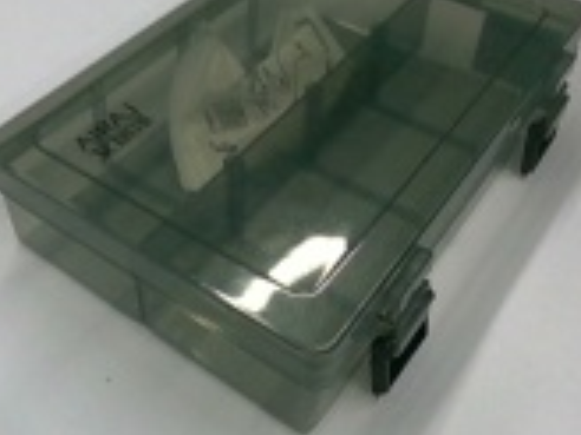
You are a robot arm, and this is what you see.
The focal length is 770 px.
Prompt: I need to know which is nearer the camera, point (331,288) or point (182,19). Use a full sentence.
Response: In the comparison between point (331,288) and point (182,19), the closer to the camera is point (331,288).

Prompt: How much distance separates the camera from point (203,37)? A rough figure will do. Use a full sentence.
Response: Point (203,37) is at a depth of 31 cm.

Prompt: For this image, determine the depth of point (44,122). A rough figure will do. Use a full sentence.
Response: Judging by eye, point (44,122) is 25 cm from the camera.

